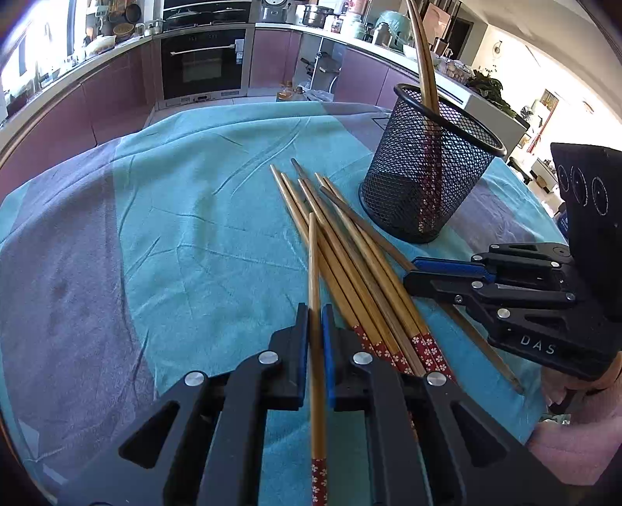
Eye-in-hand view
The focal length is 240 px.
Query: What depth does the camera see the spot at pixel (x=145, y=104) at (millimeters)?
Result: Approximately 1338 millimeters
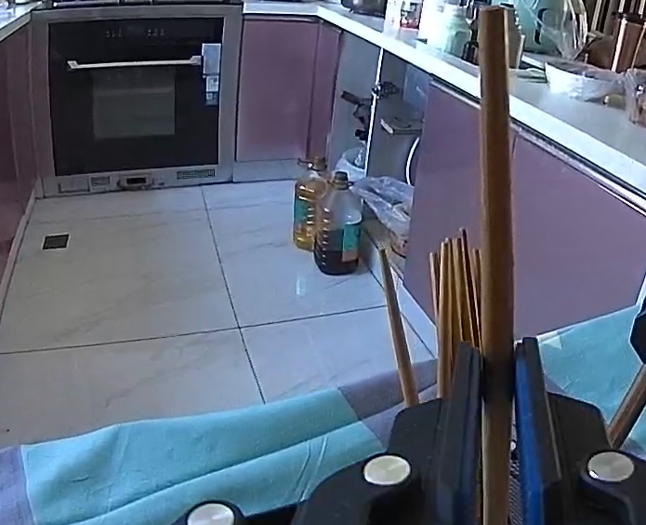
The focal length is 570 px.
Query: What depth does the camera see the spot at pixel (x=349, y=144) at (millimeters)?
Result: Approximately 2063 millimeters
